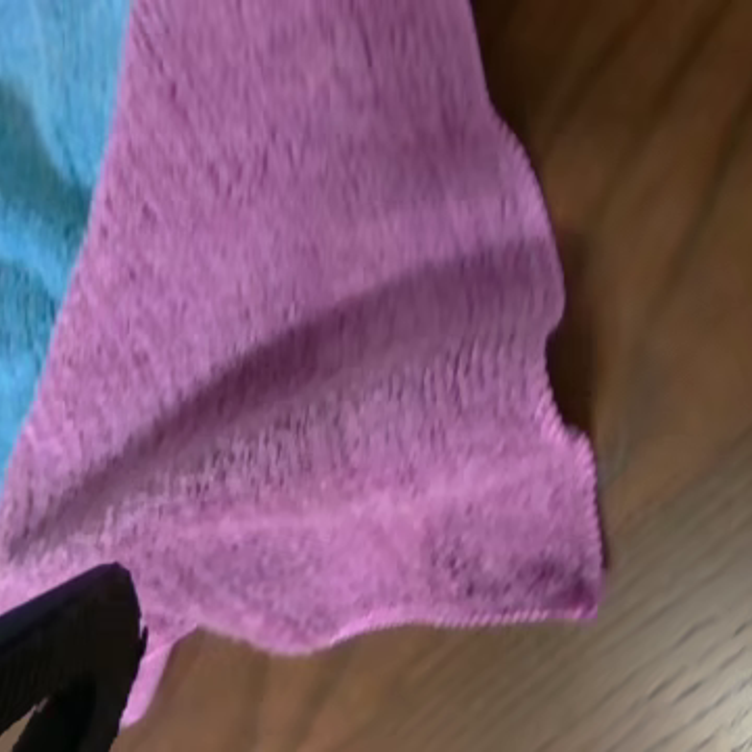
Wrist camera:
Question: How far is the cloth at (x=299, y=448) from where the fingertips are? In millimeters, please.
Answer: 83 millimetres.

